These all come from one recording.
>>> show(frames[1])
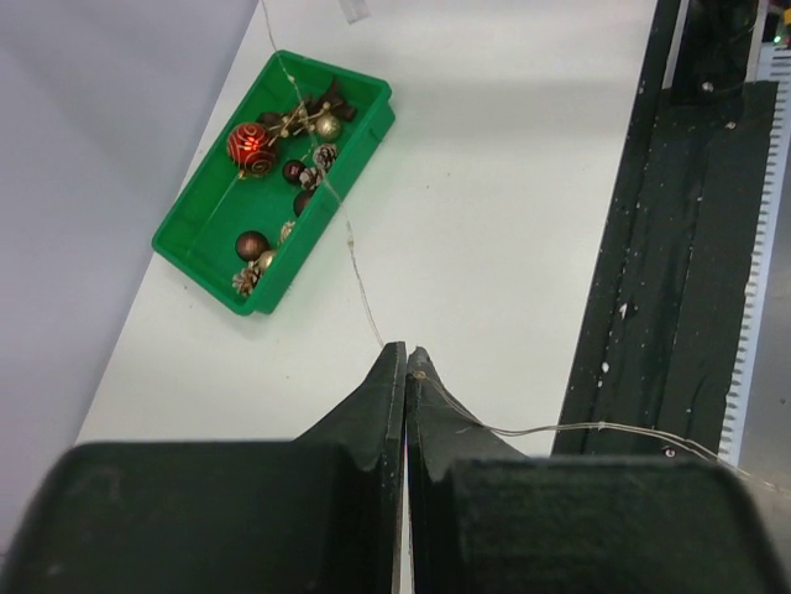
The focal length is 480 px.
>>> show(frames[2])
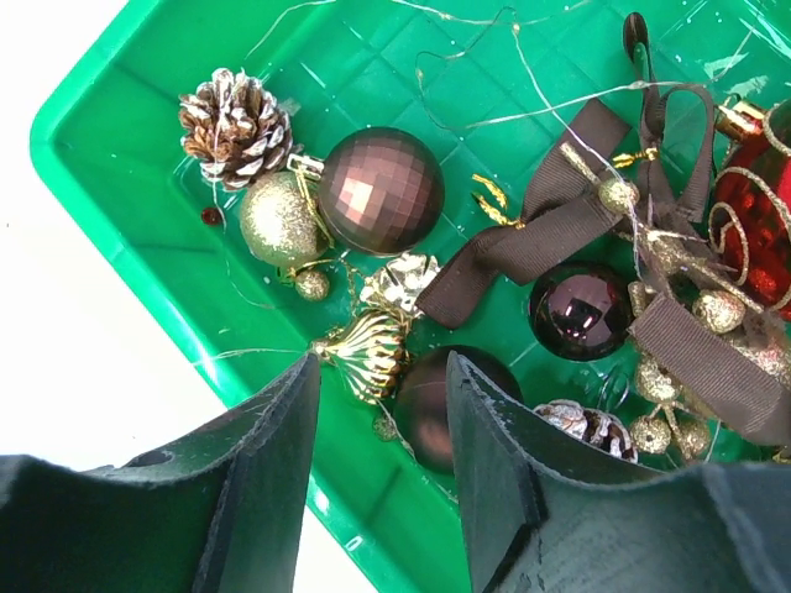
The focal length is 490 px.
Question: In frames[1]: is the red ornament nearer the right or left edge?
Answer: Left

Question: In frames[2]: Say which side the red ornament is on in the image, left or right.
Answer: Right

